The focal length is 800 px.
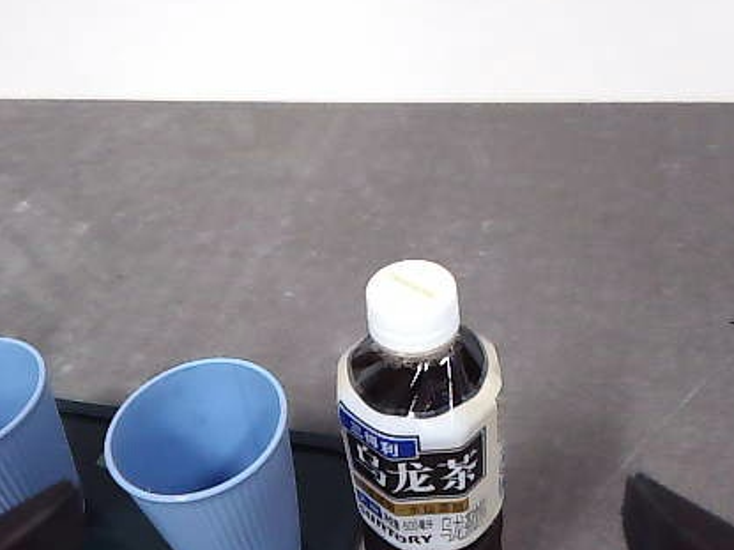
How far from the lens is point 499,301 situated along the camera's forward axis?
0.563 meters

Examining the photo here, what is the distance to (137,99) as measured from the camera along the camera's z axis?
2.810ft

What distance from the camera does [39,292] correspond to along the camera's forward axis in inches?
24.39

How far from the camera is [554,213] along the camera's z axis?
63.5 cm

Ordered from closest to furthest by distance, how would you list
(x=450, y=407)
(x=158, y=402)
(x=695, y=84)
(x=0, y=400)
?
(x=450, y=407), (x=158, y=402), (x=0, y=400), (x=695, y=84)

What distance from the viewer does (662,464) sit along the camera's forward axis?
1.460 feet

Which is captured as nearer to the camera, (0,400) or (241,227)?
(0,400)

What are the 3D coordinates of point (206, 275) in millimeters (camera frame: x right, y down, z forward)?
(-125, 0, 618)

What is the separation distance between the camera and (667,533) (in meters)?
0.104

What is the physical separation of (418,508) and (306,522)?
159mm

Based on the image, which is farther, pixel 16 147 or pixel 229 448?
pixel 16 147

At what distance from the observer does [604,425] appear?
0.470m

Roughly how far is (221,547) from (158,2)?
594 millimetres

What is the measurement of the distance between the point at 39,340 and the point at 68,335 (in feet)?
0.068

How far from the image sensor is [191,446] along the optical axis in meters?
0.402

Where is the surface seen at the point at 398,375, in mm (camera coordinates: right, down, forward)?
(11, 34, 270)

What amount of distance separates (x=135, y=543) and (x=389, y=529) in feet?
0.636

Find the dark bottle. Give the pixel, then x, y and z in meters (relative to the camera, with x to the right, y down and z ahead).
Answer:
(425, 476), at (0.021, 0.071, 0.278)
